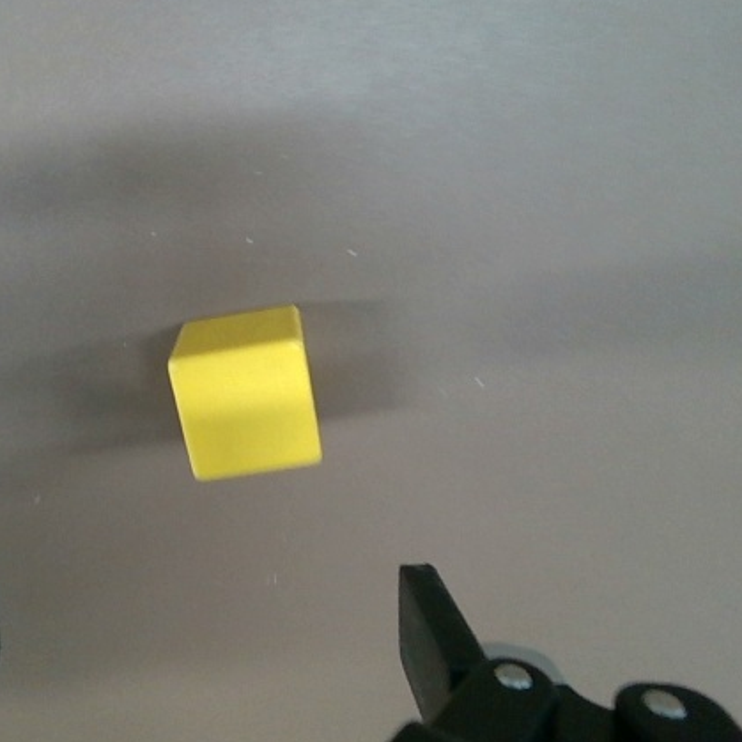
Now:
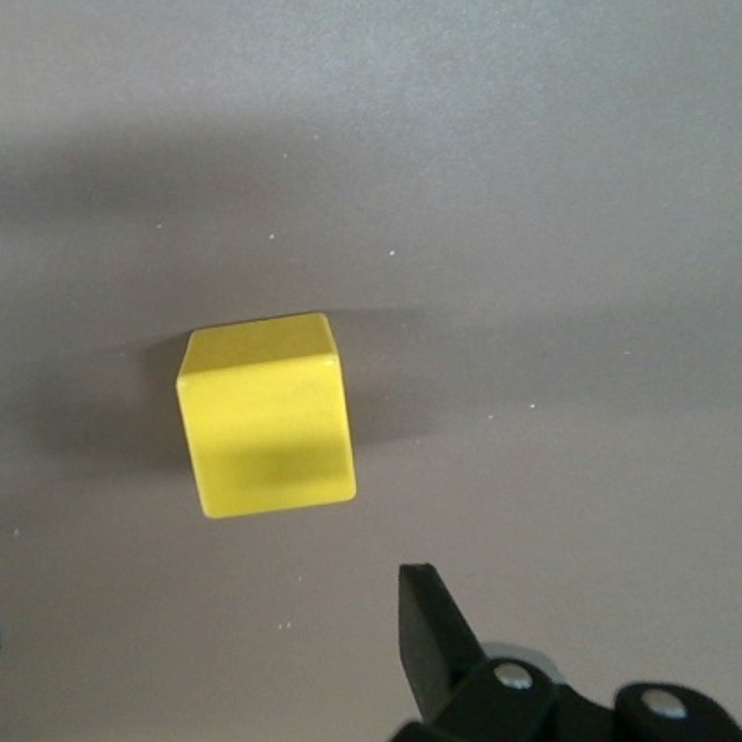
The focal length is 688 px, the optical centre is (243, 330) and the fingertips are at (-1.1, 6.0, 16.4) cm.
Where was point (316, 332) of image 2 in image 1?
[286, 321]
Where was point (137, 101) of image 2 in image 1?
[130, 105]
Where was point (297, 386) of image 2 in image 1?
[269, 368]
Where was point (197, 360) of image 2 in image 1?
[185, 348]
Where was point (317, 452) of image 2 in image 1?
[287, 424]
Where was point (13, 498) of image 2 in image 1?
[33, 470]
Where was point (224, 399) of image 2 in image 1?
[208, 380]
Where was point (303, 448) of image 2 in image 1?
[275, 421]
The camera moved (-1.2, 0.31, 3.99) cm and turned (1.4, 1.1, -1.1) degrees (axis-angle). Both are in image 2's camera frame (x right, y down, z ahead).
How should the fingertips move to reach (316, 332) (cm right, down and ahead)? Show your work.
Same point in image 1: (286, 321)
Lens distortion: small
With the camera's turn undone = (286, 321) rotated by (-1.4, -1.1, 1.1) degrees = (273, 339)
Disparity in x = 273 − 316 = -43 px
Pixels from centre = 273 − 243 = 30 px
Depth = (focal length × move right − pixels from centre × move ahead) ÷ disparity = (688 × (-1.2) − 30 × 3.99) ÷ (-43) = (-825.6 − 119.7) ÷ (-43) = -945.3 ÷ (-43) = 22.0 cm
Right of the camera = (x − centre x) × depth ÷ focal length = (316 − 243) × 22.0 ÷ 688 = 2.3 cm
Down from the camera = (y − centre y) × depth ÷ focal length = (332 − 330) × 22.0 ÷ 688 = 0.1 cm
Offset = (right, down, depth) − fingertips = (2.3, 0.1, 22.0) − (-1.1, 6.0, 16.4) = (3.4, -5.9, 5.6) cm
Between the fingers? no
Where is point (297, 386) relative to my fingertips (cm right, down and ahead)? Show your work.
Same point in image 1: (269, 368)
Lens distortion: small
With the camera's turn undone = (269, 368) rotated by (-1.4, -1.1, 1.1) degrees = (255, 385)
Disparity in x = 255 − 297 = -42 px
Pixels from centre = 255 − 243 = 12 px
Depth = (focal length × move right − pixels from centre × move ahead) ÷ disparity = (688 × (-1.2) − 12 × 3.99) ÷ (-42) = (-825.6 − 47.88) ÷ (-42) = -873.48 ÷ (-42) = 20.8 cm
Right of the camera = (x − centre x) × depth ÷ focal length = (297 − 243) × 20.8 ÷ 688 = 1.6 cm
Down from the camera = (y − centre y) × depth ÷ focal length = (386 − 330) × 20.8 ÷ 688 = 1.7 cm
Offset = (right, down, depth) − fingertips = (1.6, 1.7, 20.8) − (-1.1, 6.0, 16.4) = (2.7, -4.3, 4.4) cm
Between the fingers? no
